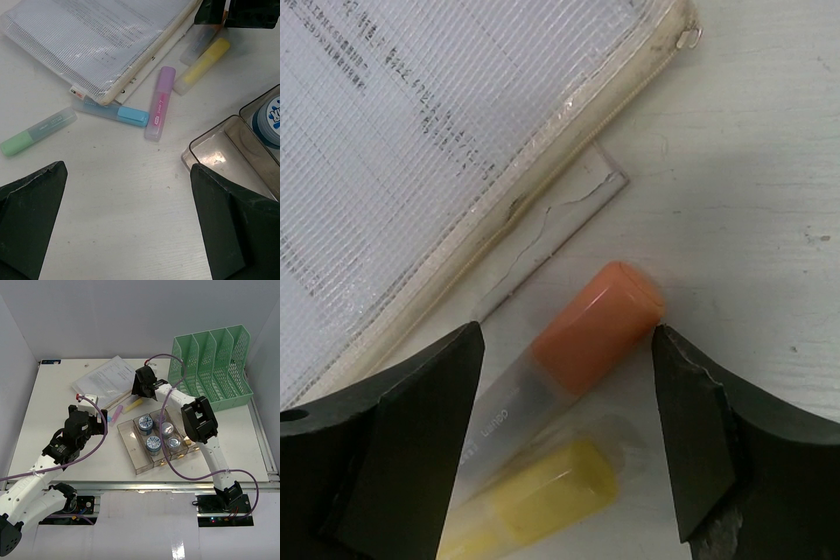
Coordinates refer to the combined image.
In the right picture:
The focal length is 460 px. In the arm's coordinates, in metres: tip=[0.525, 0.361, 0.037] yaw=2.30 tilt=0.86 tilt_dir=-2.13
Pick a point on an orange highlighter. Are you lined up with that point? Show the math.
Orange highlighter: pixel (590, 327)
Going straight down, the gripper lands at: (566, 337)
Offset right in the image ≈ 0.012 m
Offset up in the image ≈ 0.006 m
Image right, in the arm's axes = (cos(yaw), sin(yaw)) = (cos(2.30), sin(2.30)) = (-0.666, 0.746)
Image up, in the arm's axes = (-sin(yaw), cos(yaw)) = (-0.746, -0.666)
Move = offset right · image right + offset up · image up = 0.012 · (-0.666, 0.746) + 0.006 · (-0.746, -0.666) = (-0.012, 0.005) m
Goal = tip + move = (0.525, 0.361) + (-0.012, 0.005) = (0.513, 0.366) m
Length of the move = √((-0.012)² + 0.005²) = 0.013 m
Lined up (within 0.02 m)? 0.013 < 0.02, so yes
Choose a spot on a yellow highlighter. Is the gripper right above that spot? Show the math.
Yellow highlighter: pixel (539, 495)
Going straight down, the gripper lands at: (566, 337)
Offset right in the image ≈ -0.005 m
Offset up in the image ≈ -0.051 m
Image right, in the arm's axes = (cos(yaw), sin(yaw)) = (cos(2.30), sin(2.30)) = (-0.666, 0.746)
Image up, in the arm's axes = (-sin(yaw), cos(yaw)) = (-0.746, -0.666)
Move = offset right · image right + offset up · image up = -0.005 · (-0.666, 0.746) + (-0.051) · (-0.746, -0.666) = (0.041, 0.030) m
Goal = tip + move = (0.525, 0.361) + (0.041, 0.030) = (0.566, 0.391) m
Length of the move = √(0.041² + 0.030²) = 0.051 m
Lined up (within 0.02 m)? 0.051 ≥ 0.02, so no
